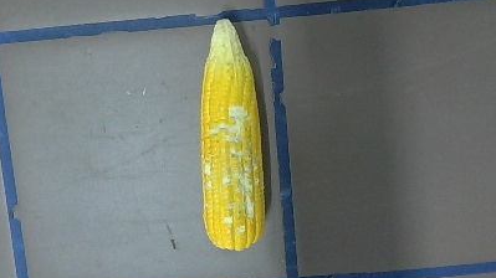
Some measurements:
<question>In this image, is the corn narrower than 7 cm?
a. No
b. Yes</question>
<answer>b</answer>
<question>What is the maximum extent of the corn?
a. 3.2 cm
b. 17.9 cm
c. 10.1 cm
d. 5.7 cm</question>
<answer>b</answer>
